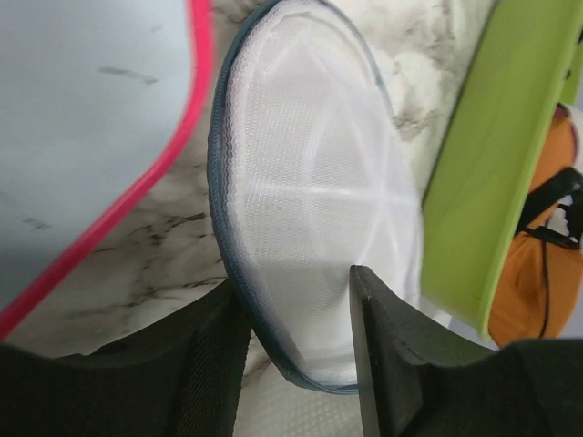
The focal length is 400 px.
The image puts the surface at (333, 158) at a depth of one hundred fifty-eight millimetres.
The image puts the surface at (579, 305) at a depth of five hundred sixty-three millimetres.
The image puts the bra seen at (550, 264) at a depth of three hundred eighty-seven millimetres.
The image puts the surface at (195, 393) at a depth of seventy-two millimetres.
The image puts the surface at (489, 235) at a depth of two hundred eighty-five millimetres.
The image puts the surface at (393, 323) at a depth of eighty-six millimetres.
